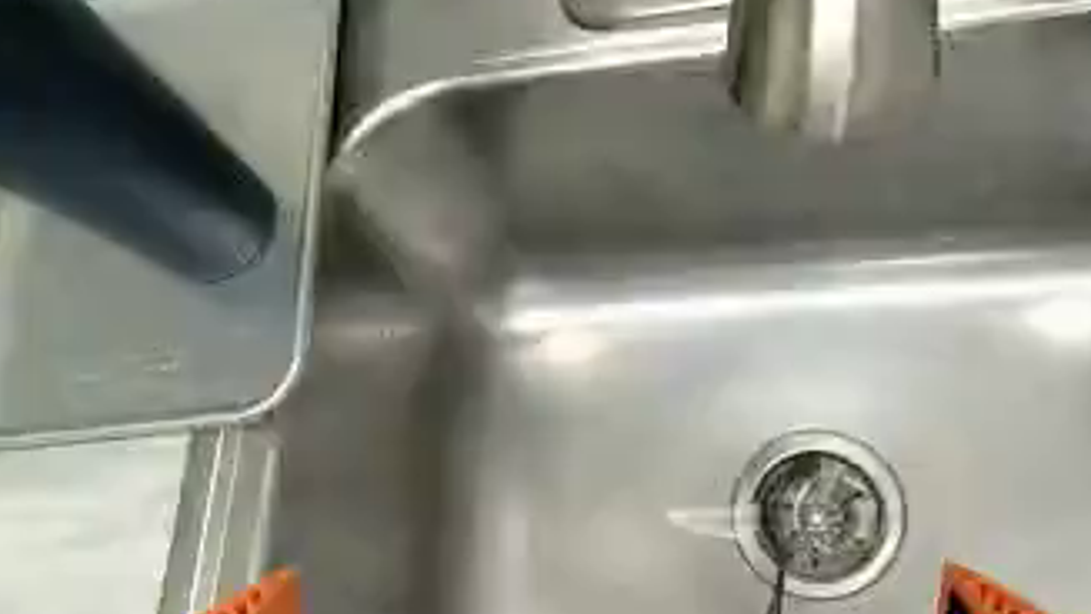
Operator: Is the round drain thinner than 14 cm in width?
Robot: Yes.
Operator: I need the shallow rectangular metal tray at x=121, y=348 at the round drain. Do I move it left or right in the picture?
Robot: Right.
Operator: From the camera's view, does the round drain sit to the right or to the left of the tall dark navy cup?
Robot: Right.
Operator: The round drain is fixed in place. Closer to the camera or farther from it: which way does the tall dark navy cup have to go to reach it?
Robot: Farther.
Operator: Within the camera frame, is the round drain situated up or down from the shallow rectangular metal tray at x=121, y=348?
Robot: Down.
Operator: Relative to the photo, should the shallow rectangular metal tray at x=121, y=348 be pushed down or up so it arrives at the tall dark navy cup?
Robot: Up.
